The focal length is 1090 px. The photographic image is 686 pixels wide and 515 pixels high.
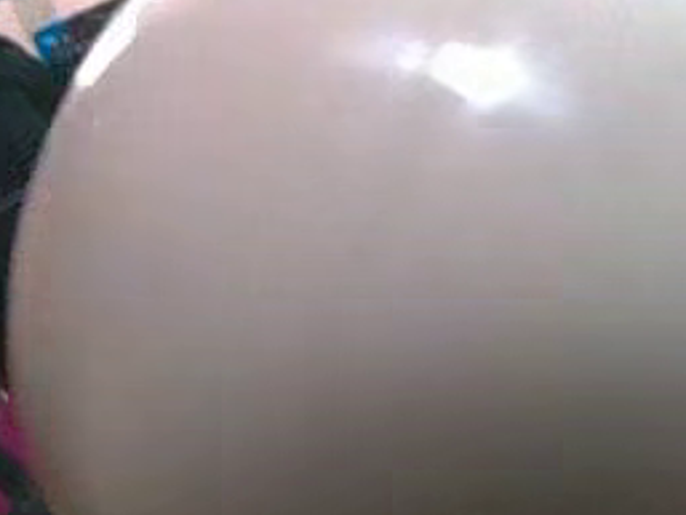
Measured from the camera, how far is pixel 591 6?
5.3 cm

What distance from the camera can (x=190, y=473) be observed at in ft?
0.172

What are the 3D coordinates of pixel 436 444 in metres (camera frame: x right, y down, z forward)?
(0.004, 0.008, 0.048)

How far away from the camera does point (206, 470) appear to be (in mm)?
52

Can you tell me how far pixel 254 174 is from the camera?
0.052 meters

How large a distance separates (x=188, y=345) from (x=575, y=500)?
1.9 cm

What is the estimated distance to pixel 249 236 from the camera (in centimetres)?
5.1

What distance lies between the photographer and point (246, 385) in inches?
1.97

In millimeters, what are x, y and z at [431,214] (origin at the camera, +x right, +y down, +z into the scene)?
(4, -2, 49)

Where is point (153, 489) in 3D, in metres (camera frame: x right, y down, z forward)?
(-0.009, 0.011, 0.054)

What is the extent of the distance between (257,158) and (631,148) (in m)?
0.017

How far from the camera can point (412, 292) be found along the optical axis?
49 mm

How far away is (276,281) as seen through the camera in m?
0.050

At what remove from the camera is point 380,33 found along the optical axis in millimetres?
53
